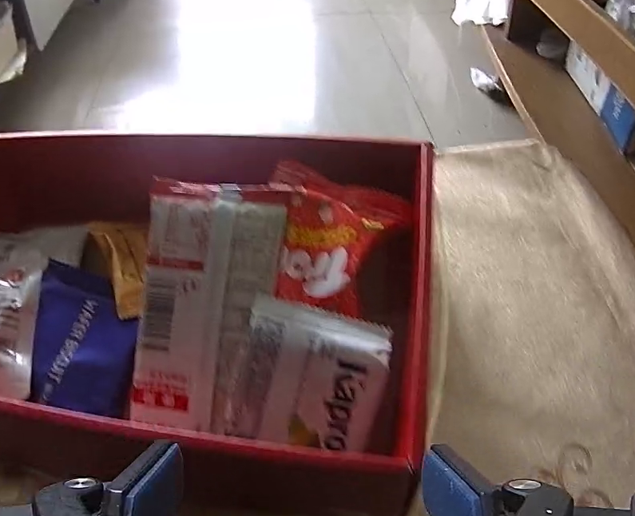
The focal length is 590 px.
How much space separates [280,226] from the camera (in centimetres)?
24.7

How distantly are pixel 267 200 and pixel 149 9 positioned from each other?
1.33m

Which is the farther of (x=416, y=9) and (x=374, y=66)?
(x=416, y=9)

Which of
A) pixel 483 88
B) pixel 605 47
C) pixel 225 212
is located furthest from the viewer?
pixel 483 88

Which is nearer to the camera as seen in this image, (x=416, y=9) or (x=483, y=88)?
(x=483, y=88)

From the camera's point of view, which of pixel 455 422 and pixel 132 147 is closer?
pixel 455 422

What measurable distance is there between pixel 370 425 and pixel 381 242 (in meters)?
0.09

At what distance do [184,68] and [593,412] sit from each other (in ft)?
3.41

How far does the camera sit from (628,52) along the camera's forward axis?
516 mm

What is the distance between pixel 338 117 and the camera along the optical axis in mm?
961

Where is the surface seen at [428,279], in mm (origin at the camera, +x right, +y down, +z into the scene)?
(45, 8, 242)

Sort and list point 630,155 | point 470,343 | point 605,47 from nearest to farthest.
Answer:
point 470,343, point 605,47, point 630,155

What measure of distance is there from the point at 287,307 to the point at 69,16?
4.851 ft

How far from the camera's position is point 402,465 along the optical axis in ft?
0.61

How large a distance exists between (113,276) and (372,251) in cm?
14.1

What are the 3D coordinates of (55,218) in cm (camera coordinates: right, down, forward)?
(-17.0, -2.9, 36.3)

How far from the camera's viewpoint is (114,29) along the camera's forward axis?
4.222ft

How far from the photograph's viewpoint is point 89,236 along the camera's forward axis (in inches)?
13.81

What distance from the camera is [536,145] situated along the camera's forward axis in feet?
1.33

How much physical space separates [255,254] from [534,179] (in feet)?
0.76

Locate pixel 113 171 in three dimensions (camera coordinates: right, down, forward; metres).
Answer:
(-0.121, -0.053, 0.341)

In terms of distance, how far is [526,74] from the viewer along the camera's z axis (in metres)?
0.83

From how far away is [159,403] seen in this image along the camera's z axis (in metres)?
0.24
